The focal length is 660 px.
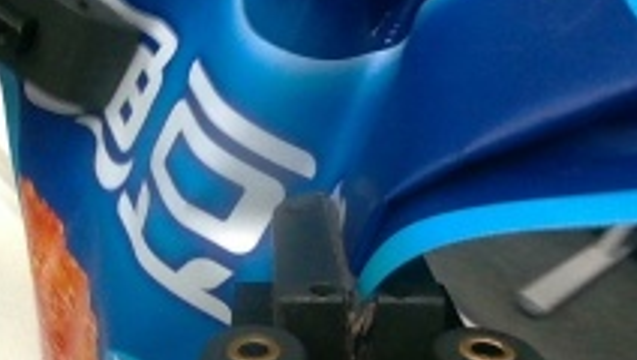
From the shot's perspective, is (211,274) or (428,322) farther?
(211,274)

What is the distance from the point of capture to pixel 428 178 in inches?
3.43

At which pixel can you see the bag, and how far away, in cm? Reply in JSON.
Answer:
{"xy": [232, 70], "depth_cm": 11.0}

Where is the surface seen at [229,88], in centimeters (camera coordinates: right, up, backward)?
(-1.5, 1.6, -11.2)

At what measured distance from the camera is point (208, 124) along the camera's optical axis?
117mm

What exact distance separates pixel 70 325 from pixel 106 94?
2.71 inches

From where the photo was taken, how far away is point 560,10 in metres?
0.082

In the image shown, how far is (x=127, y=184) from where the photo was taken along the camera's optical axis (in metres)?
0.134

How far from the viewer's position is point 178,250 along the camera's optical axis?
13.1 centimetres

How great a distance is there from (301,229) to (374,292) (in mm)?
17

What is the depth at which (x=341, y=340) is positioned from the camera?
0.254ft

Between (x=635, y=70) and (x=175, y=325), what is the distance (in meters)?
0.101

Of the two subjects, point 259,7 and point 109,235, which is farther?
point 109,235

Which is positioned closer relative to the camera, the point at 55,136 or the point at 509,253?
the point at 55,136

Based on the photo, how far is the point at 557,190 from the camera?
0.079 metres

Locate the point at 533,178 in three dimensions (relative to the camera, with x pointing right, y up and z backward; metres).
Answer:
(0.026, 0.000, -0.081)

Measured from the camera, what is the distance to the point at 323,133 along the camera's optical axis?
10.9 cm
